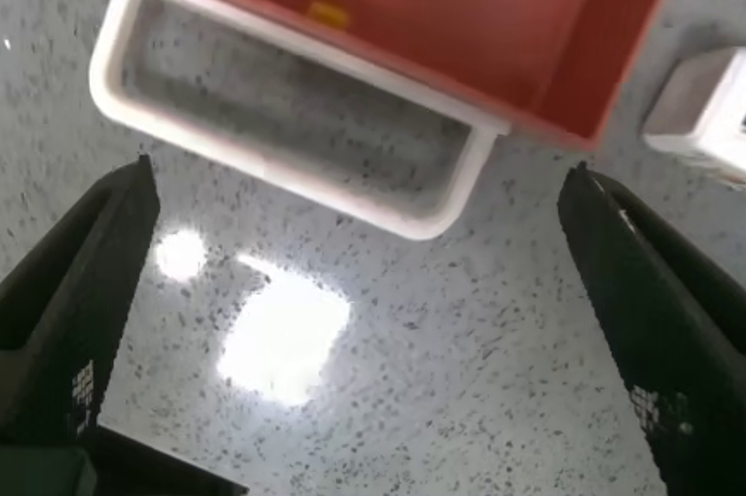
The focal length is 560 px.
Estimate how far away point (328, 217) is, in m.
0.252
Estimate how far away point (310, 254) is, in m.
0.254
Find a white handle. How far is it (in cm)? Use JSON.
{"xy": [133, 112], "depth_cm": 20.6}
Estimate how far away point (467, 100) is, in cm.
18.6
